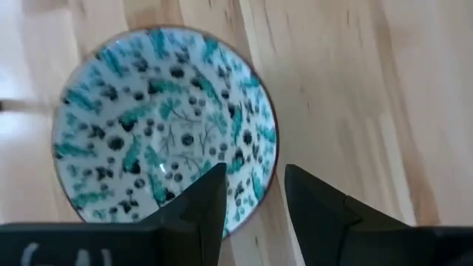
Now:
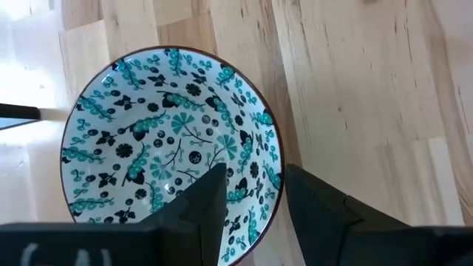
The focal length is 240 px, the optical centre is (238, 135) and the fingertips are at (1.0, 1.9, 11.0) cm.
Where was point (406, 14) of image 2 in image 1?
[356, 3]
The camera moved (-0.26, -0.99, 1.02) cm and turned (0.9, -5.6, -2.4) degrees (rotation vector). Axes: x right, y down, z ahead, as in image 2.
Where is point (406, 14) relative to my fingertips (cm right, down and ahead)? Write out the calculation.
Match in image 1: (356, 3)
Lens distortion: small
With the camera's turn undone = (356, 3) rotated by (-0.9, 5.6, 2.4) degrees = (391, 6)
Parallax in x = 391 - 406 = -15 px
Pixels from centre = 391 - 238 = 153 px
Depth = (focal length * move right - pixels from centre * move ahead) / parallax = (240 * (-0.26) - 153 * 1.02) / (-15) = (-62.4 - 156.06) / (-15) = -218.46 / (-15) = 14.6 cm
Right of the camera ~ 10.4 cm
Down from the camera ~ -7.5 cm
From the fingertips = (right, down, depth) - fingertips = (10.4, -7.5, 14.6) - (1.0, 1.9, 11.0) = (9.4, -9.4, 3.6) cm
Between the fingers? no
